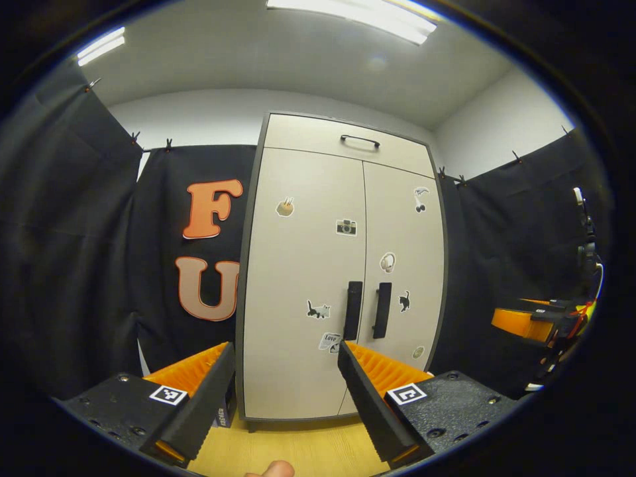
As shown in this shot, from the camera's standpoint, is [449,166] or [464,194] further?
[449,166]

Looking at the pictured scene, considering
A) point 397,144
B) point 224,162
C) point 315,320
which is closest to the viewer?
point 315,320

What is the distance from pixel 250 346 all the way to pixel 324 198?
0.40 metres

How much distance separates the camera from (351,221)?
479 millimetres

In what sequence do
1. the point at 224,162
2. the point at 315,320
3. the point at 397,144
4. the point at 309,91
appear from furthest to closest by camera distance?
the point at 309,91 → the point at 224,162 → the point at 397,144 → the point at 315,320

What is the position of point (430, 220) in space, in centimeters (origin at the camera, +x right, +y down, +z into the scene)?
(32.1, -5.7, 54.2)

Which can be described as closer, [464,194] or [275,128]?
[275,128]

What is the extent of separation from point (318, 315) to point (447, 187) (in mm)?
1329

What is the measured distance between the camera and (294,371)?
0.38 m

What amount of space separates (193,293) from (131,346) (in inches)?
18.25

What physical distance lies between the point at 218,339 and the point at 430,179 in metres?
1.11

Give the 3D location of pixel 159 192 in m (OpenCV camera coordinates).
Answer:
(-0.777, -0.271, 0.814)

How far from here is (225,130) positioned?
1.39m

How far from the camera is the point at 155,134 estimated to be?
4.021 feet

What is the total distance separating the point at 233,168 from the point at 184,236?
0.46 m

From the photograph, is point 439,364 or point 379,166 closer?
point 379,166

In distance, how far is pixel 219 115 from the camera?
55.47 inches

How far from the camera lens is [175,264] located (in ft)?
2.61

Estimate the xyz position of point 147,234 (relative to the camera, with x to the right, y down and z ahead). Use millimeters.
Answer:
(-781, -28, 747)

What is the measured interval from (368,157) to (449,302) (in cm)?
105.8

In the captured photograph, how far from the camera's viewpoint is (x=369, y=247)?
47.7 centimetres

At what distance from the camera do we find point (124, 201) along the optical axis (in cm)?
66.2

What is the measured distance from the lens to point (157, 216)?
31.29 inches
